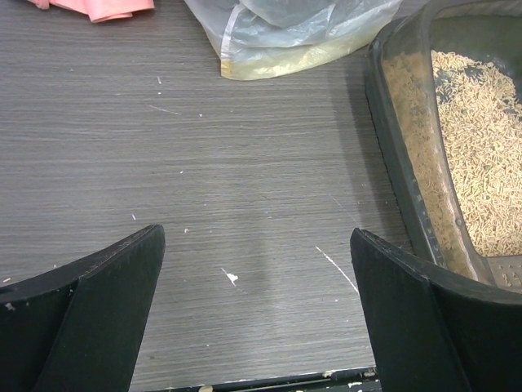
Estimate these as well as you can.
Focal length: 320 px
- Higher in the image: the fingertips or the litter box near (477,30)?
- the litter box near (477,30)
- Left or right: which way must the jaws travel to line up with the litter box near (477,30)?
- right
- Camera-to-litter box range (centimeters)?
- about 39.6 centimetres
